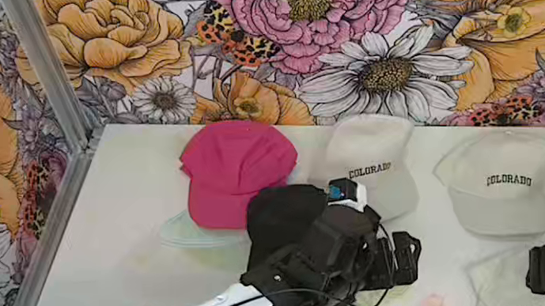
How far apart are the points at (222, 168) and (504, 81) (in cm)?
57.4
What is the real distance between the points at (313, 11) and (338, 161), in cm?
27.1
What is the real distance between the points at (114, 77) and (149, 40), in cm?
12.2
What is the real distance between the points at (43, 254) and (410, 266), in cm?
72.5
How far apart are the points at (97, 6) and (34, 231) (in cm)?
42.7
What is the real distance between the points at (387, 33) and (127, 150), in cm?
57.6
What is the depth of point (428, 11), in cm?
106.4
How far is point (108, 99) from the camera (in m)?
1.222
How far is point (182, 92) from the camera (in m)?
1.210
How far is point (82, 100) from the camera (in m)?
1.218
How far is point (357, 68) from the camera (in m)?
1.162
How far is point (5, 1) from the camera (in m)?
0.999
